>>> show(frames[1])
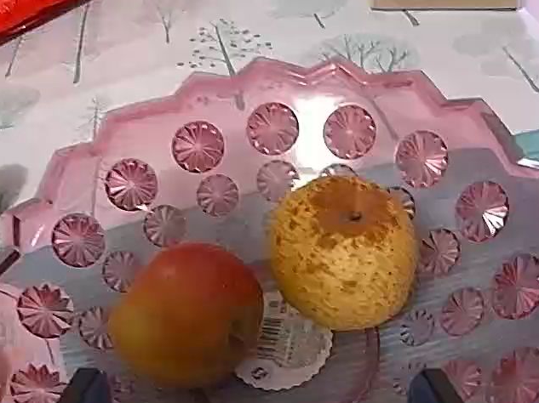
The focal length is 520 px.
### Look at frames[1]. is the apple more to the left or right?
Left

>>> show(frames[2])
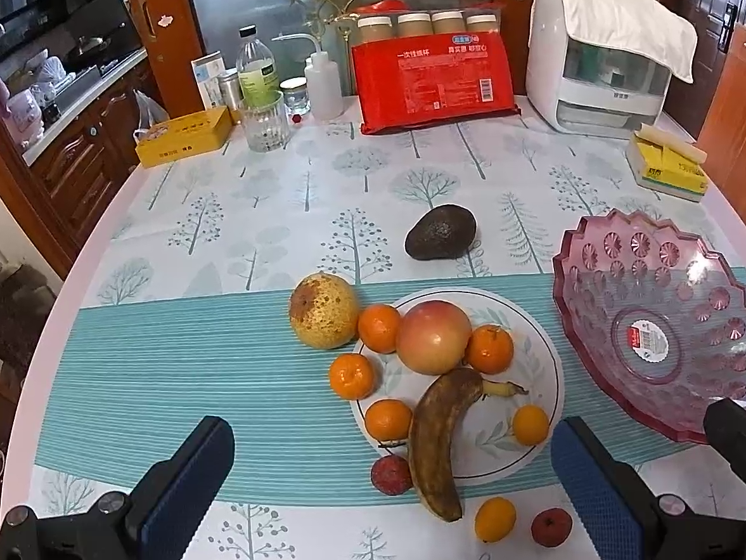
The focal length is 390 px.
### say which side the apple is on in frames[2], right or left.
Right

